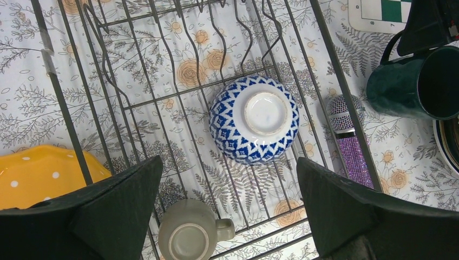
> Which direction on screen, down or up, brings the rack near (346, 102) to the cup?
down
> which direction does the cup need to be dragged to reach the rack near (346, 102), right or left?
right
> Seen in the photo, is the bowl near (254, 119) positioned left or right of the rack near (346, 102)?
left
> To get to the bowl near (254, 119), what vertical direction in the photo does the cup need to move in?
up
